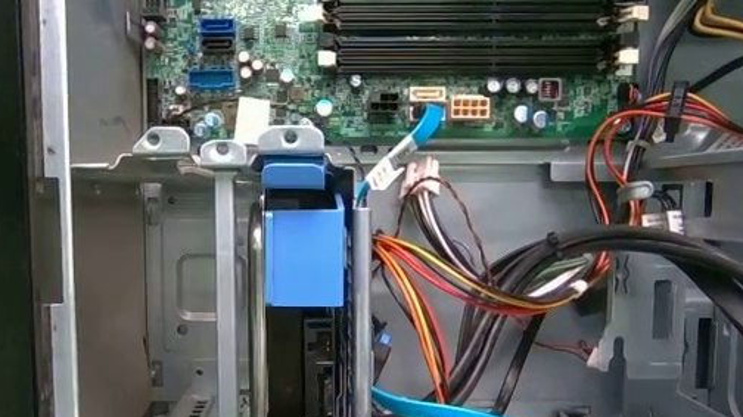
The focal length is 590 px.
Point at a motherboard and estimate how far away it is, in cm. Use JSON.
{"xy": [345, 6], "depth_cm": 28.0}
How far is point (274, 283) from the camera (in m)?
0.16
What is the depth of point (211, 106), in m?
0.29
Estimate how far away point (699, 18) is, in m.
0.26
